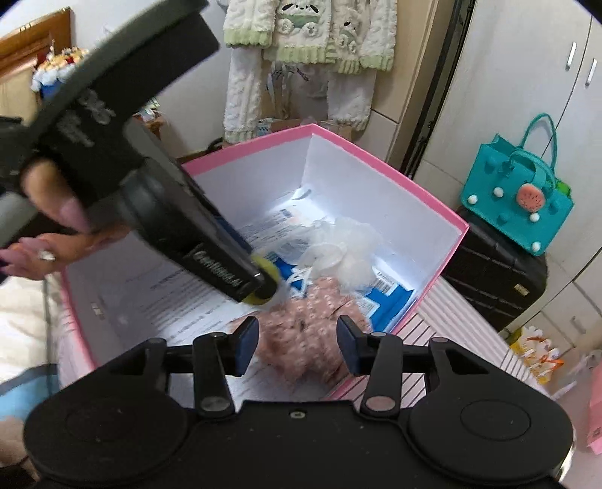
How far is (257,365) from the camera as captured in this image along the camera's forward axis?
22.8cm

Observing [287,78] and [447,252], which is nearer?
[447,252]

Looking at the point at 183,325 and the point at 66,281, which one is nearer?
the point at 66,281

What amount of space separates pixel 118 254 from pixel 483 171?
30.07 inches

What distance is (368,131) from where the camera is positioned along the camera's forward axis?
3.560 ft

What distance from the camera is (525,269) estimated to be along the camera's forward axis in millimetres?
569

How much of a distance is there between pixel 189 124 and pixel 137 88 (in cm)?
144.0

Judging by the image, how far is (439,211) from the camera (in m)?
0.237

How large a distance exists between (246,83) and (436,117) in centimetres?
62.1

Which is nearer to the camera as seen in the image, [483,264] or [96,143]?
[96,143]

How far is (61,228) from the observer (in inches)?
3.82

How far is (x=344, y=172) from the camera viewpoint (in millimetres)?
299

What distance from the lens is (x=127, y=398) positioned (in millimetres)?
51

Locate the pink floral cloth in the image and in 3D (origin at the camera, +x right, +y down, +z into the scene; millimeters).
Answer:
(301, 334), at (3, 56, 208)

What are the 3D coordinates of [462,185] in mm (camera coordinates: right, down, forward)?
(553, -252, 798)

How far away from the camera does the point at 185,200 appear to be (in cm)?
12.3

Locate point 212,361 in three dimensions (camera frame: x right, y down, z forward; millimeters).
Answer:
(-25, 29, 75)

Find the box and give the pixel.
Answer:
(432, 196)

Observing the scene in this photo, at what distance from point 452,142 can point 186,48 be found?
0.913 metres
